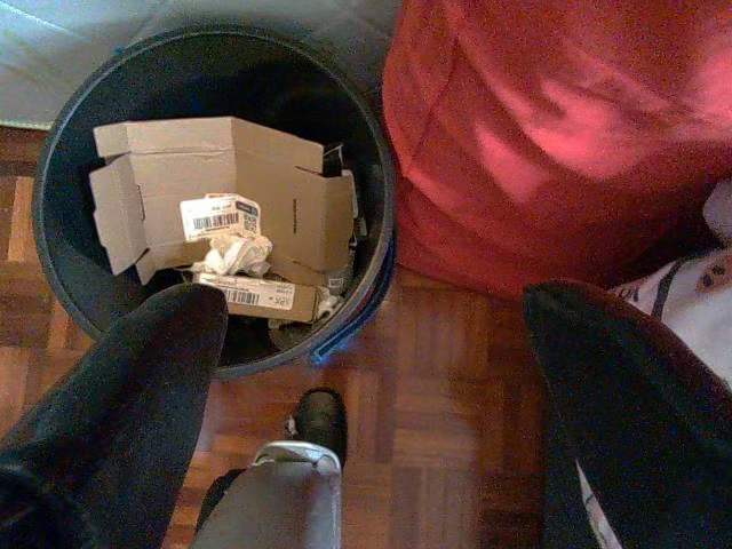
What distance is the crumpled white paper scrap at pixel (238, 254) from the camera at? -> 496 mm
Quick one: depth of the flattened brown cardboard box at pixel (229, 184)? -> 501 mm
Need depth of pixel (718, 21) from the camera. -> 148 mm
